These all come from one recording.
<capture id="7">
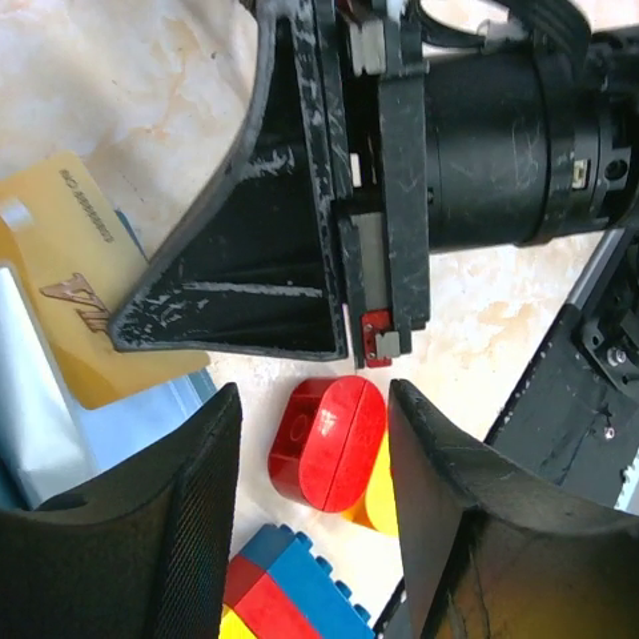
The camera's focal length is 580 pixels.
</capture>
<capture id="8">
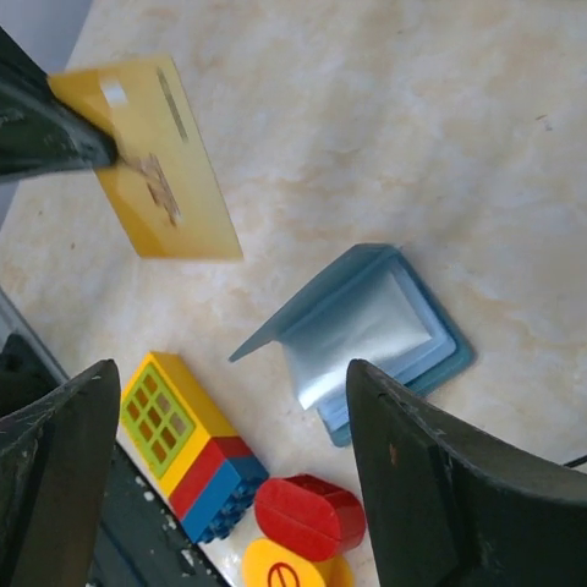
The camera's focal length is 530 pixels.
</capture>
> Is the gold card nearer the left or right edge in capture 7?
left
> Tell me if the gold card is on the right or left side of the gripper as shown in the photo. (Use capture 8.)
left
